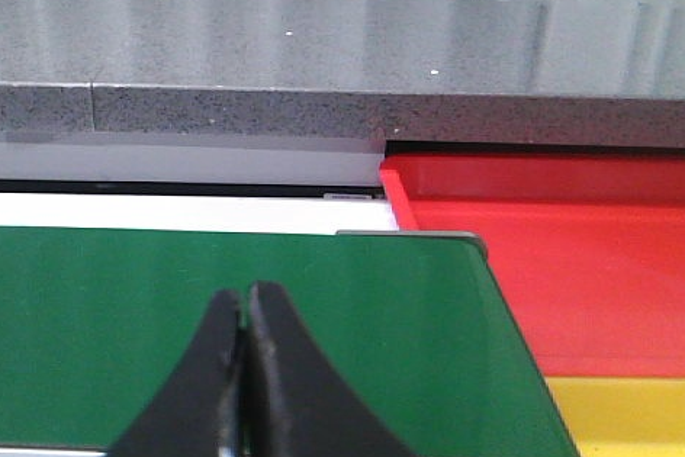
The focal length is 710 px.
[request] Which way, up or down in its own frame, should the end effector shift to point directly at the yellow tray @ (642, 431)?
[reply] down
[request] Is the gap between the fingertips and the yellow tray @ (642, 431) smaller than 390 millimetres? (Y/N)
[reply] Y
